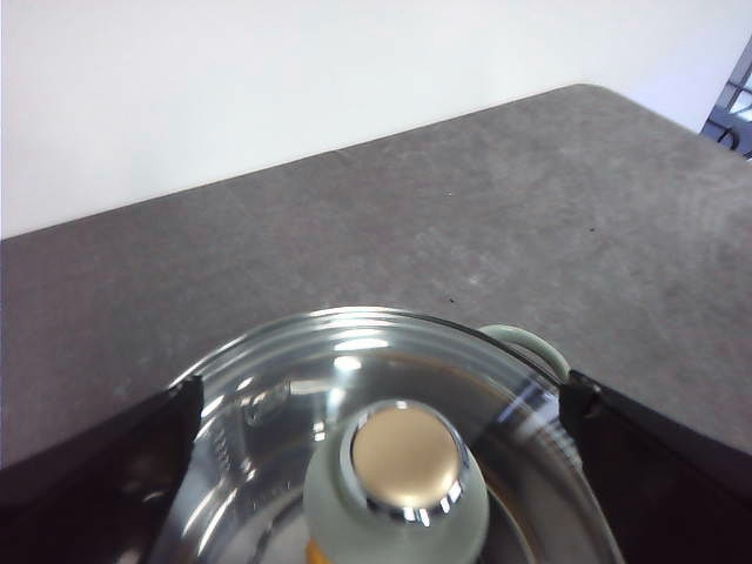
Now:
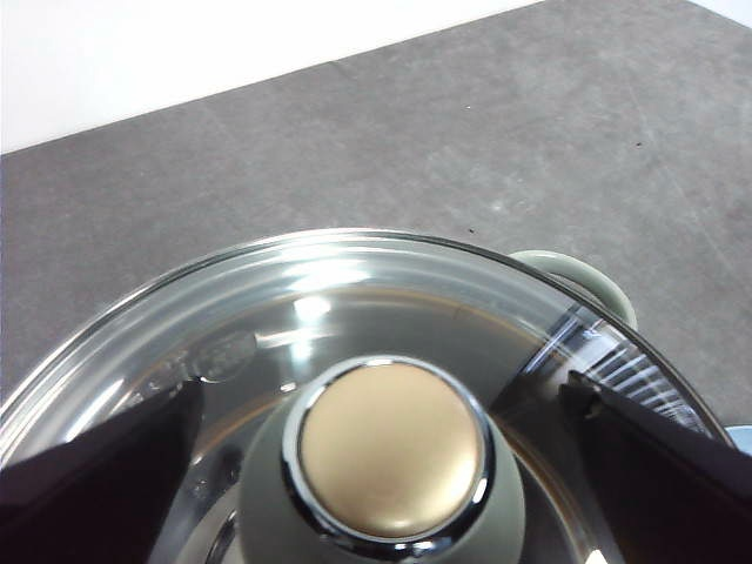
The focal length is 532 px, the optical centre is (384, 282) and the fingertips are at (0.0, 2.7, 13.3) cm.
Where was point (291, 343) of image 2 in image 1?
[319, 392]
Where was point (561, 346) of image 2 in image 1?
[524, 404]
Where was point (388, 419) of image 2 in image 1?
[404, 439]
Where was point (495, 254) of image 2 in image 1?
[469, 329]
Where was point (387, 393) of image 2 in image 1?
[404, 423]
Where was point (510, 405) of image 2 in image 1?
[487, 450]
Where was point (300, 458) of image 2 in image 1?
[352, 463]
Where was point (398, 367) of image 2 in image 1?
[410, 407]
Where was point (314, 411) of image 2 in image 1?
[359, 434]
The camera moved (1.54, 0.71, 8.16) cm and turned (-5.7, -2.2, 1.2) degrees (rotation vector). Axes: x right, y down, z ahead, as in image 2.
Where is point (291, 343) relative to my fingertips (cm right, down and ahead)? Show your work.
Same point in image 1: (319, 392)
Lens distortion: small
Without the rotation = (319, 392) rotated by (5.7, 2.2, -1.2) degrees = (342, 339)
Shift in x = 342 - 291 = 51 px
Pixels from centre = 342 - 384 = -42 px
Depth = (focal length * move right - pixels from centre * move ahead) / shift = (532 * 1.54 - (-42) * 8.16) / 51 = (819.28 - (-342.72)) / 51 = 1162 / 51 = 22.8 cm
Right of the camera = (x - centre x) * depth / focal length = (291 - 384) * 22.8 / 532 = -4.0 cm
Down from the camera = (y - centre y) * depth / focal length = (343 - 282) * 22.8 / 532 = 2.6 cm
From the fingertips = (right, down, depth) - fingertips = (-4.0, 2.6, 22.8) - (0.0, 2.7, 13.3) = (-4.0, -0.1, 9.5) cm
Would closing now pinch that exact spot? no
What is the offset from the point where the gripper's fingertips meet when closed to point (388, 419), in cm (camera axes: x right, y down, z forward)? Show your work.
Same point in image 1: (404, 439)
Lens distortion: small
Without the rotation = (404, 439) rotated by (5.7, 2.2, -1.2) degrees = (426, 383)
Shift in x = 426 - 388 = 38 px
Pixels from centre = 426 - 384 = 42 px
Depth = (focal length * move right - pixels from centre * move ahead) / shift = (532 * 1.54 - 42 * 8.16) / 38 = (819.28 - 342.72) / 38 = 476.56 / 38 = 12.5 cm
Right of the camera = (x - centre x) * depth / focal length = (388 - 384) * 12.5 / 532 = 0.1 cm
Down from the camera = (y - centre y) * depth / focal length = (419 - 282) * 12.5 / 532 = 3.2 cm
From the fingertips = (right, down, depth) - fingertips = (0.1, 3.2, 12.5) - (0.0, 2.7, 13.3) = (0.1, 0.5, -0.8) cm
Would closing now pinch that exact spot? yes
